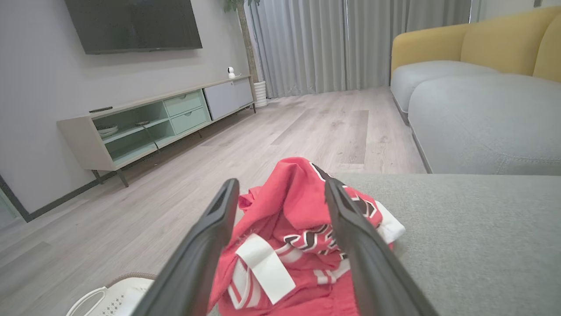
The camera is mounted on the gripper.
### What is the distance between the camera and the garment at (284,215)? Round it. Say it as you would aloud.
Twenty-two centimetres

### The low TV stand at (154,123) vs the basket at (114,298), which is nearer the lens?
The basket

### The surface at (57,99) vs the surface at (305,93), which is nearer the lens?
The surface at (57,99)

### Which is the closer of the two, the surface at (337,110) or the surface at (211,153)?
The surface at (211,153)

### From where this photo was taken, how far away is the surface at (362,92)? Round it. Say it as you would aloud.
Three hundred three centimetres

### If I drew a straight line from the low TV stand at (154,123) to the basket at (114,298), how long would it be? Round it. Say it as you would aloud.
One hundred forty centimetres

### I wonder if the surface at (430,65) is further away from the camera than the surface at (72,165). Yes or no?
Yes

